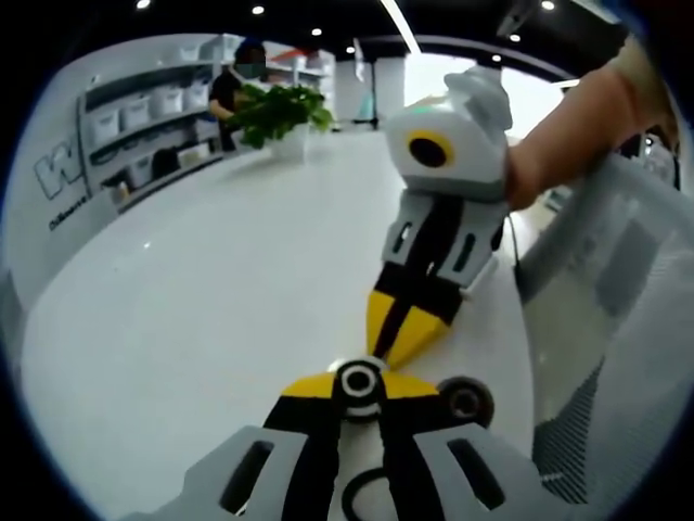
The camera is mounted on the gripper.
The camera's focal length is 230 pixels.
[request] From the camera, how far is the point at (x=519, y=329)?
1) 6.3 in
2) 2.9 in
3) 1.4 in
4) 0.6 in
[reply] 1) 6.3 in
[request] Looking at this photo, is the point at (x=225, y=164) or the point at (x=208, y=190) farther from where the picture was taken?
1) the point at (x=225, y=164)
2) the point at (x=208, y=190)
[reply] 1) the point at (x=225, y=164)
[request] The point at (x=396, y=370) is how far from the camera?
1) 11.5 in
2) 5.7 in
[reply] 2) 5.7 in
